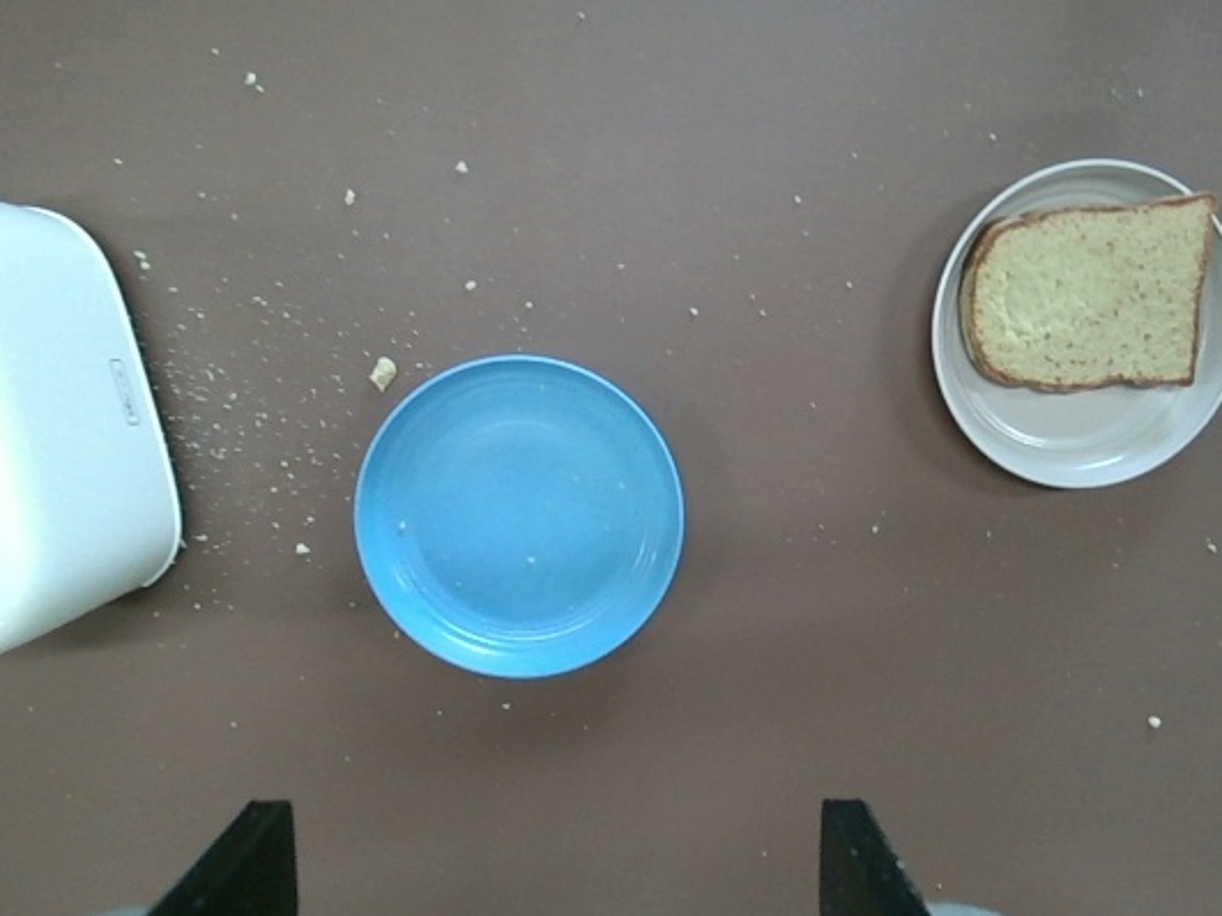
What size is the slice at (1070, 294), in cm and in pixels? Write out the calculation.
True span ~ 14.2 cm
Edge pixels: (960, 300), (1201, 289)
Span in pixels = sqrt((1201 - 960)**2 + (300 - 289)**2) = 241 px
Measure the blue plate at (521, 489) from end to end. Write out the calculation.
True span ~ 19.8 cm
Edge pixels: (355, 517), (682, 517)
Span in pixels = 682 - 355 = 327 px
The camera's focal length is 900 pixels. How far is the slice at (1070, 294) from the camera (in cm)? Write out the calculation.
Depth = focal length * true span / span in pixels = 900 * 14.2 / 241 = 53.0 cm
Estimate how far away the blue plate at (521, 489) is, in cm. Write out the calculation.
Depth = focal length * true span / span in pixels = 900 * 19.8 / 327 = 54.5 cm
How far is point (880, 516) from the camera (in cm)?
57.5
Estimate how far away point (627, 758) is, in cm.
59.0
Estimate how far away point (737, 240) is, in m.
0.546
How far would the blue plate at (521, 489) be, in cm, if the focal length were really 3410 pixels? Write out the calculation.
Depth = focal length * true span / span in pixels = 3410 * 19.8 / 327 = 206.5 cm
